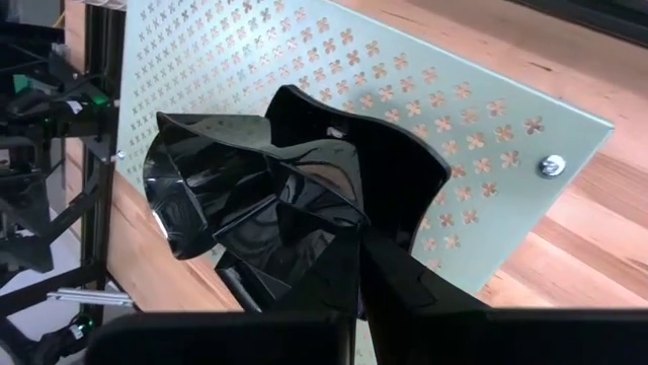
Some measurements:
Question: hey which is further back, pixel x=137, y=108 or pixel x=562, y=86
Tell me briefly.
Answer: Looks like pixel x=137, y=108.

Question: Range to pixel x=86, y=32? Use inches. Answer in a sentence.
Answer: I'd say 20.3 inches.

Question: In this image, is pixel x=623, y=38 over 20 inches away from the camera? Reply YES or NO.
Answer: NO

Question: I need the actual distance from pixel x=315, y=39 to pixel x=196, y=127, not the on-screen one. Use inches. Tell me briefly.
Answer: About 3.2 inches apart.

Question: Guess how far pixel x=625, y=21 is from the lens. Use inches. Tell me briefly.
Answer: Depth: 7.9 inches.

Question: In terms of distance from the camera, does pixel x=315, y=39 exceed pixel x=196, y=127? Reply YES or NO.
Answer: YES

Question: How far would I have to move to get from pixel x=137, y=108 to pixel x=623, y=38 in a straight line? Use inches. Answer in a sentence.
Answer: It comes to 14.3 inches.

